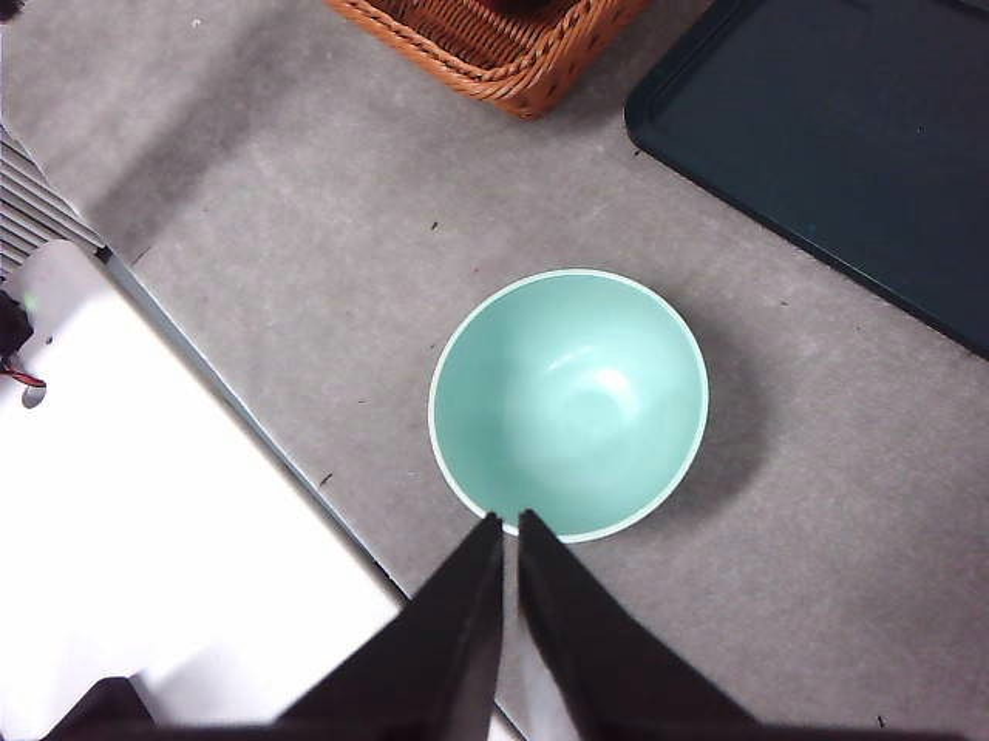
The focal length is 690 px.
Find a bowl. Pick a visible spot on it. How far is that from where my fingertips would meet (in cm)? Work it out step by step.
Where the fingertips would meet: at (512, 535), depth ~ 12.3 cm
Bowl: at (570, 402), depth ~ 34.1 cm
Ahead = object depth - fingertip depth = 34.1 - 12.3 = 21.8 cm
Right of the fingertips ~ 3.0 cm
Down from the fingertips ~ -1.3 cm
Distance = sqrt(ahead**2 + right**2 + down**2) = sqrt(21.8**2 + 3.0**2 + (-1.3)**2) = 22.0 cm
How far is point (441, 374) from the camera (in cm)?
30.7
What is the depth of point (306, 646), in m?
0.341
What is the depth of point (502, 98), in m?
0.352
